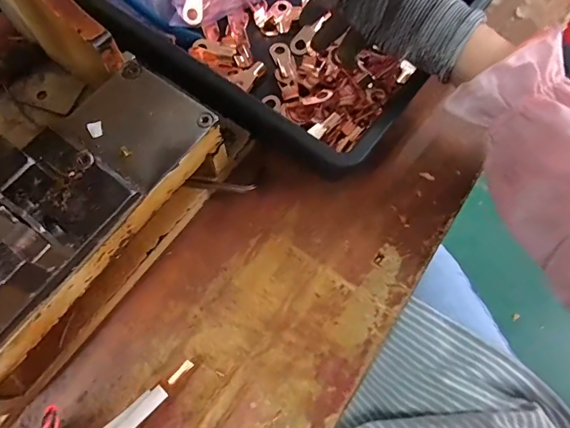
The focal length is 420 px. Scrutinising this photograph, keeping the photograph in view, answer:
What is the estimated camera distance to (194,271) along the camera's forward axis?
33.3 centimetres

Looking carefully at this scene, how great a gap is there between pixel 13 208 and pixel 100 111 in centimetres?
10.4

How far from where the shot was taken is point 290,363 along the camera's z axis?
0.309m

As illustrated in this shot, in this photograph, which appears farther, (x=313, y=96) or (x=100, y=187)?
(x=313, y=96)

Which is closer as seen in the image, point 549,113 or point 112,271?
point 549,113

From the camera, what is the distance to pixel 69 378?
0.985 feet

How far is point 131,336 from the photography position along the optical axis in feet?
1.027

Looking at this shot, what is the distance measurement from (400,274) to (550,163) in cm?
12.5

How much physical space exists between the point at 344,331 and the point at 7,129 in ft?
1.078

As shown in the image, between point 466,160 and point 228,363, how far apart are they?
0.257 m

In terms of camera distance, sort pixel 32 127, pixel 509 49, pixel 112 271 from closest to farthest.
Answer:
pixel 509 49 → pixel 112 271 → pixel 32 127

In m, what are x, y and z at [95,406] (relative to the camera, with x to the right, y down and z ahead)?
(-0.138, 0.140, 0.291)

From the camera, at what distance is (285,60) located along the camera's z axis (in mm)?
398

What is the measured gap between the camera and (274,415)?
0.969ft

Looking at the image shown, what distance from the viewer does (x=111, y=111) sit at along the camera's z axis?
0.282 meters

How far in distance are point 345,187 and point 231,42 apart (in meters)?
0.181

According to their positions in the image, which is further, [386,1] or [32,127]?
[32,127]

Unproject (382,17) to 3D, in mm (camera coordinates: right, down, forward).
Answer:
(65, -133, 288)

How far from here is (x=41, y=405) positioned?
11.50 inches

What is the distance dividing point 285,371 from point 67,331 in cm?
16.5

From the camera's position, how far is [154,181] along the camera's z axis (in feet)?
0.869

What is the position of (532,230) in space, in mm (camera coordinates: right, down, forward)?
(181, 12, 323)

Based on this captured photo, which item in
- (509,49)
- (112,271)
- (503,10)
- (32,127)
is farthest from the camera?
(503,10)
